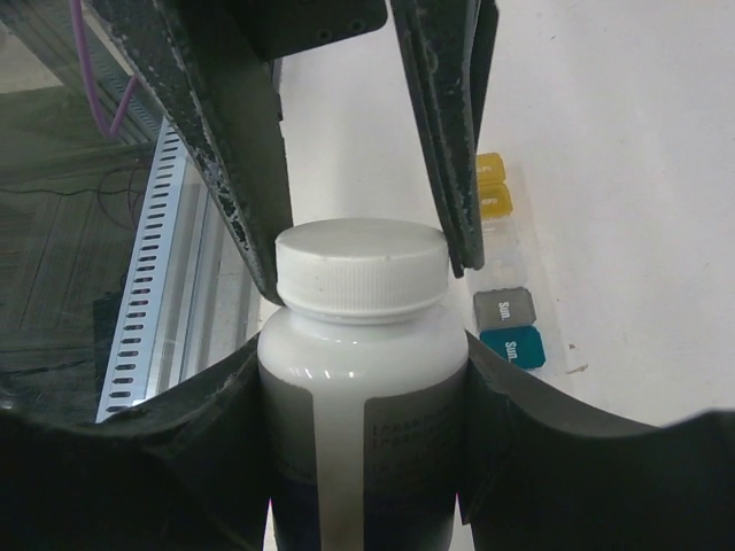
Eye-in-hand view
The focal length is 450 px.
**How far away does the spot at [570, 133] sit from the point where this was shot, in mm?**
Close to 382 mm.

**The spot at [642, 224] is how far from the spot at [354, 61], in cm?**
Estimated: 31.2 cm.

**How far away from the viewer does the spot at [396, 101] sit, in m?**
Maybe 0.426 m.

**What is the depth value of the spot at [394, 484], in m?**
The camera is 0.094 m from the spot at [394, 484].

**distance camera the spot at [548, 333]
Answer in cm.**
It's 31.7 cm away.

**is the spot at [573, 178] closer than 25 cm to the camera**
No.

